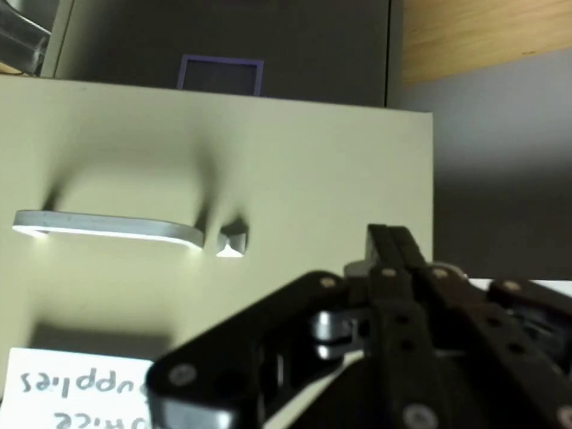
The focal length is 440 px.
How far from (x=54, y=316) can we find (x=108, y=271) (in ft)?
0.155

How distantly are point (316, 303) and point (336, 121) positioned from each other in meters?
0.249

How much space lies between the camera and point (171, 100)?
1.173 ft

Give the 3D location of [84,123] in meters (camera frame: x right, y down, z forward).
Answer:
(-0.161, -0.073, 0.357)

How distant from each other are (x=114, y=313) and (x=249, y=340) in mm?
247

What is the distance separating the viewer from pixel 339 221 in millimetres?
312

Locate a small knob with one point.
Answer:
(233, 240)

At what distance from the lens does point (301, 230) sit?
0.314 meters

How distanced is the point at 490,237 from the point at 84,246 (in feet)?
2.921

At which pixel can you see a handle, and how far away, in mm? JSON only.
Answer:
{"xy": [108, 226], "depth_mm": 289}

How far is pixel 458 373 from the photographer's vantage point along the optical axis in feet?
0.247

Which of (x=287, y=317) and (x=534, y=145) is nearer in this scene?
(x=287, y=317)

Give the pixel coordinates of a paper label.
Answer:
[74, 393]

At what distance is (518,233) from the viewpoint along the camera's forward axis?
3.130 ft

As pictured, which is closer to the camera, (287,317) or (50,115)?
(287,317)

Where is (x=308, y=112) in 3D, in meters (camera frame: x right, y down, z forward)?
(0.018, -0.080, 0.343)

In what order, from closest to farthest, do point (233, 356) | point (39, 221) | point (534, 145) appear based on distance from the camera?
point (233, 356) < point (39, 221) < point (534, 145)

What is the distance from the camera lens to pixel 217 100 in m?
0.355

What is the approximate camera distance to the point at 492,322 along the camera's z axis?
9.5 cm

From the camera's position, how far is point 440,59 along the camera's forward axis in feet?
3.288
